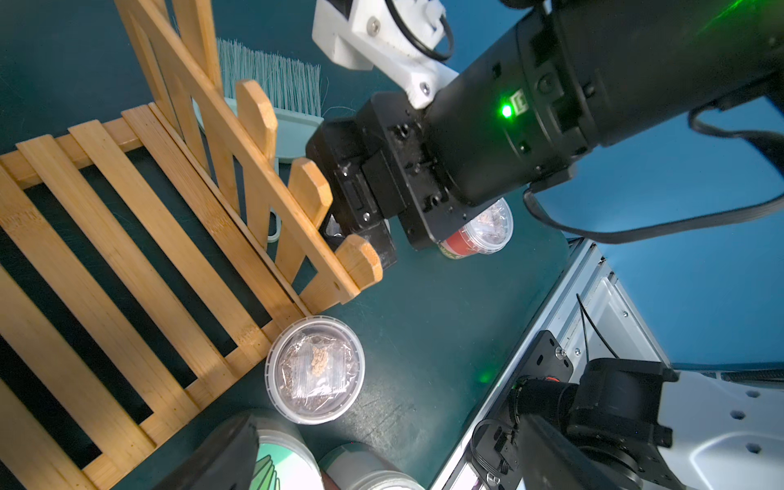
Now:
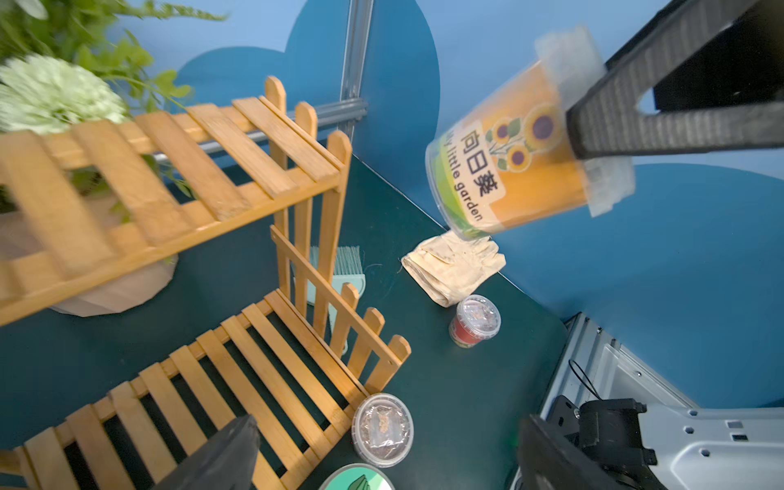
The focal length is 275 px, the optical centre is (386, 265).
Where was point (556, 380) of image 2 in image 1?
[544, 312]
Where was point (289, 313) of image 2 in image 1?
[174, 155]
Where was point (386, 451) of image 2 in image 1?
[317, 403]
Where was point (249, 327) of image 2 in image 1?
[86, 166]
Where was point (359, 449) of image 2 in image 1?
[273, 399]
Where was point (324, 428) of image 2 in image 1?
[224, 351]
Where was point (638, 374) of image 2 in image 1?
[624, 314]
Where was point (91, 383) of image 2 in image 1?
out of view
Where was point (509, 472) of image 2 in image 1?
[471, 410]
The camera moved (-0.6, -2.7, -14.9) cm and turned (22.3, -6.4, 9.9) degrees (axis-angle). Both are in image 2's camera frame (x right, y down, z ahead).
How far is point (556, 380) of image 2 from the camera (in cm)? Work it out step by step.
In image 1: (544, 312)
Lens distortion: small, but non-square pixels can throw off triangulation
Depth by eye ≈ 45.8 cm
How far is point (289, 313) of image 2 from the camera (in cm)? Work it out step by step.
In image 1: (174, 155)
Lens distortion: small
Corrected for the turn = (174, 155) rotated by (-22.3, 6.4, -9.9) degrees = (223, 301)
Disparity in x = 223 - 289 = -66 px
Pixels from centre = 223 - 386 = -163 px
Depth = (focal length · move right - pixels from centre · move ahead) / disparity = (275 · (-0.6) - (-163) · (-14.9)) / (-66) = (-165 - 2428.7) / (-66) = -2593.7 / (-66) = 39.3 cm
